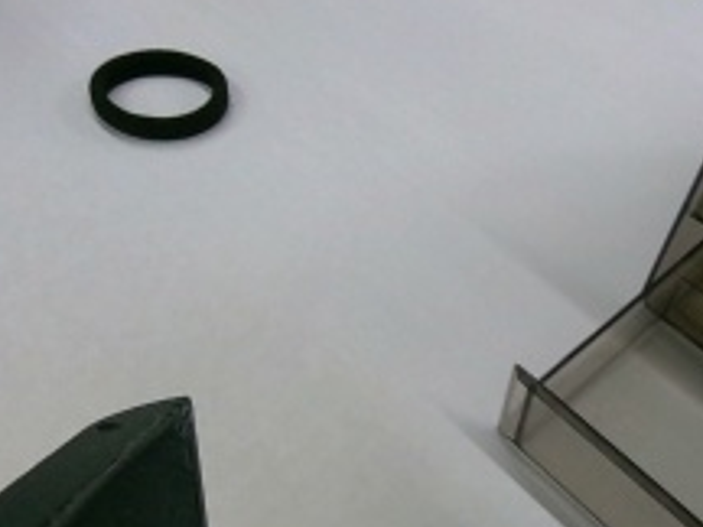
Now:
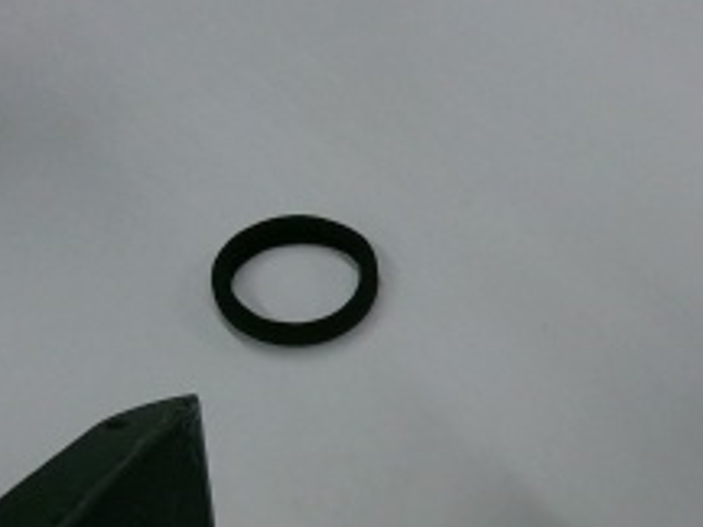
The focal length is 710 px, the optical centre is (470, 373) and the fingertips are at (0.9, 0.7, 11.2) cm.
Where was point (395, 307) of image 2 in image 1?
[241, 120]
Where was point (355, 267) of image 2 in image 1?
[209, 89]
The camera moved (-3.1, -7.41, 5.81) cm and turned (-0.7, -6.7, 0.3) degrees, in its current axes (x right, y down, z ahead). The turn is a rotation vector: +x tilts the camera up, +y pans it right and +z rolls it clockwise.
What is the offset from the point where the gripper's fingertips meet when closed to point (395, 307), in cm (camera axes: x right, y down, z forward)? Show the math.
Same point in image 1: (241, 120)
Lens distortion: small
With the camera's turn undone = (241, 120) rotated by (0.7, 6.7, -0.3) degrees = (328, 119)
Disparity in y = 119 - 307 = -188 px
Pixels from centre = 119 - 373 = -254 px
Depth = (focal length * move down - pixels from centre * move ahead) / disparity = (710 * (-7.41) - (-254) * 5.81) / (-188) = (-5261.1 - (-1475.74)) / (-188) = -3785.36 / (-188) = 20.1 cm
Right of the camera = (x - centre x) * depth / focal length = (395 - 470) * 20.1 / 710 = -2.1 cm
Down from the camera = (y - centre y) * depth / focal length = (307 - 373) * 20.1 / 710 = -1.9 cm
Offset = (right, down, depth) - fingertips = (-2.1, -1.9, 20.1) - (0.9, 0.7, 11.2) = (-3.0, -2.6, 8.9) cm
Would closing now pinch that exact spot? no
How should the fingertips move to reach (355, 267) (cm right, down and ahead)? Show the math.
Same point in image 1: (209, 89)
Lens distortion: small
With the camera's turn undone = (209, 89) rotated by (0.7, 6.7, -0.3) degrees = (297, 90)
Disparity in y = 90 - 267 = -177 px
Pixels from centre = 90 - 373 = -283 px
Depth = (focal length * move down - pixels from centre * move ahead) / disparity = (710 * (-7.41) - (-283) * 5.81) / (-177) = (-5261.1 - (-1644.23)) / (-177) = -3616.87 / (-177) = 20.4 cm
Right of the camera = (x - centre x) * depth / focal length = (355 - 470) * 20.4 / 710 = -3.3 cm
Down from the camera = (y - centre y) * depth / focal length = (267 - 373) * 20.4 / 710 = -3.0 cm
Offset = (right, down, depth) - fingertips = (-3.3, -3.0, 20.4) - (0.9, 0.7, 11.2) = (-4.2, -3.7, 9.2) cm
Would closing now pinch that exact spot? no
